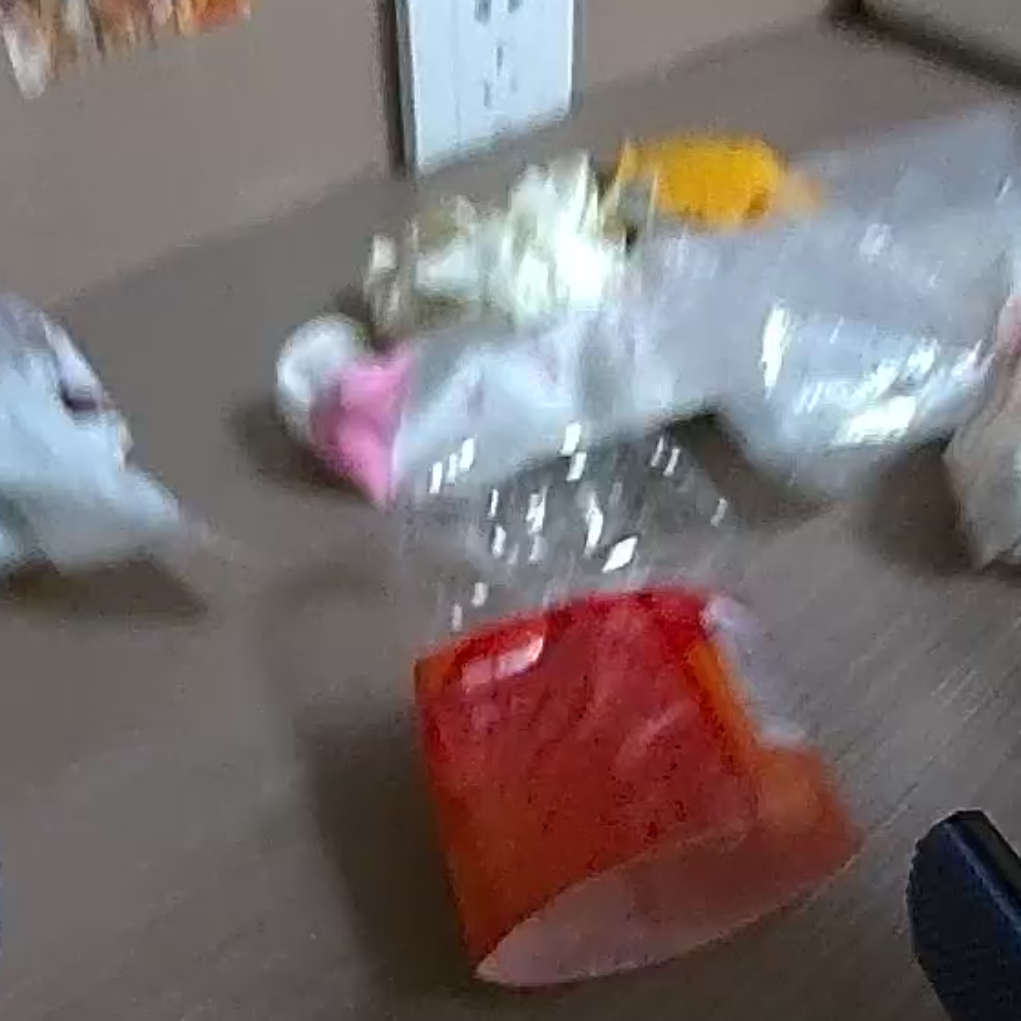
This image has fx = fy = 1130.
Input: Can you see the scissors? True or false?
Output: false
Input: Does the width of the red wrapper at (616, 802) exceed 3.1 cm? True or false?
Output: true
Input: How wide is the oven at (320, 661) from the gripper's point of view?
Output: I don't see an oven.
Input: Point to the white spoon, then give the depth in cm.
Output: This photo doesn't show any white spoon.
